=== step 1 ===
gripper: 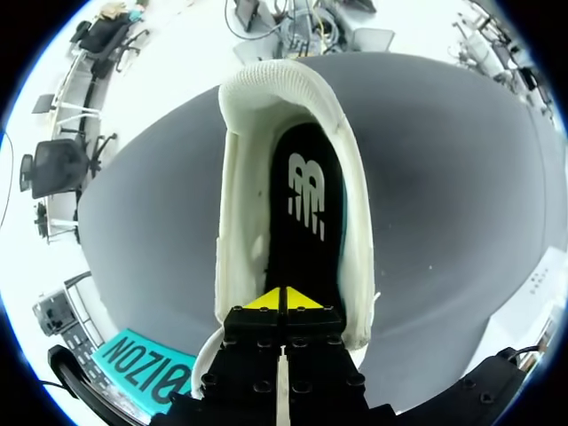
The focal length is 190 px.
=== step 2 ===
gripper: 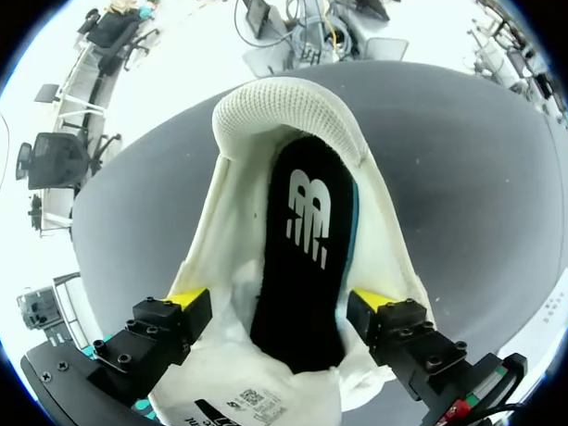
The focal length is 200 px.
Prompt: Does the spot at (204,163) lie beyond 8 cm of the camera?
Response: Yes

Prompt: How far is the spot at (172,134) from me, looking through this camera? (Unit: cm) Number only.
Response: 19.9

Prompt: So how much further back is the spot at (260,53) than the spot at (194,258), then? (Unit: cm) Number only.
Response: 52.7

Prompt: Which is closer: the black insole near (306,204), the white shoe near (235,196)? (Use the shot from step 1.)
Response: white shoe

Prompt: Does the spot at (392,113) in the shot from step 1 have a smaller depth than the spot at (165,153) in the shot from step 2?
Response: Yes

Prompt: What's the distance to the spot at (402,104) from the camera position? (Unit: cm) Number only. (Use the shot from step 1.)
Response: 13.7

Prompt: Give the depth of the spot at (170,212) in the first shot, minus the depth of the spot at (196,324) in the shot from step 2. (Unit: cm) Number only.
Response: 12.0

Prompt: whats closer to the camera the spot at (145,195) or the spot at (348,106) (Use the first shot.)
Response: spot at (348,106)

